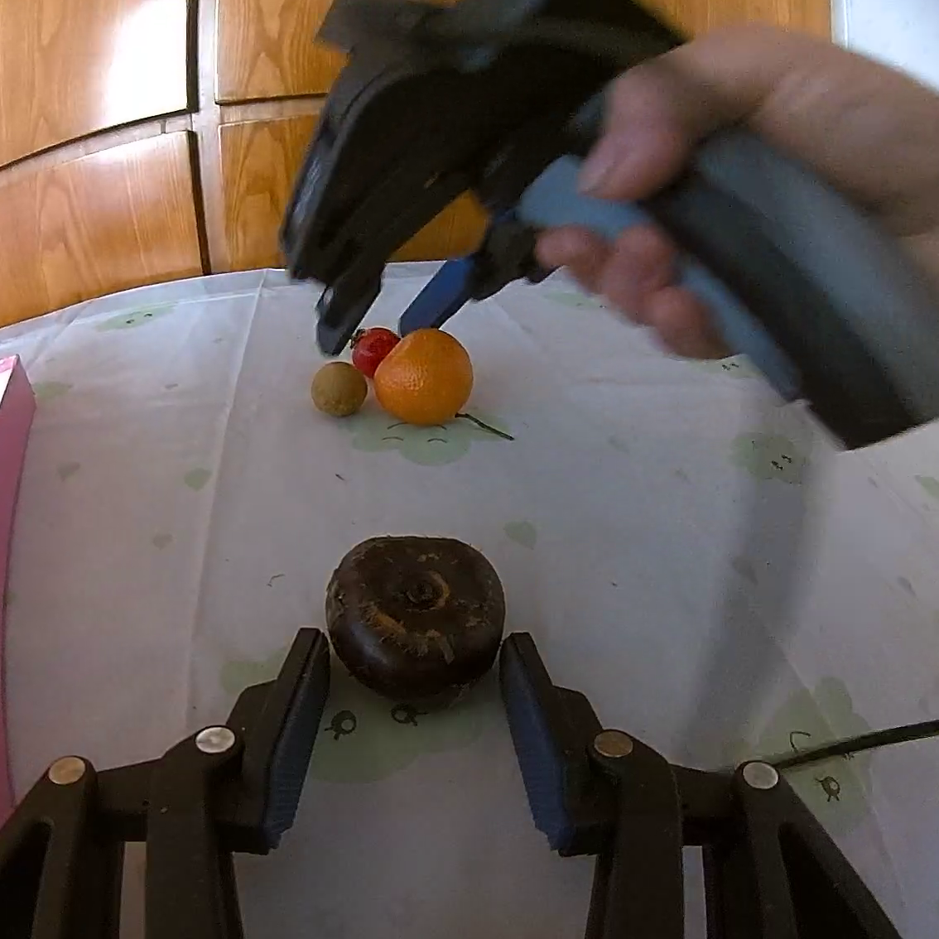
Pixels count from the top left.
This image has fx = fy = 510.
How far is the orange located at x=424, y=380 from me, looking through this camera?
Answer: 19.1 centimeters
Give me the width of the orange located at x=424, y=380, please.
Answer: 4.0 centimeters
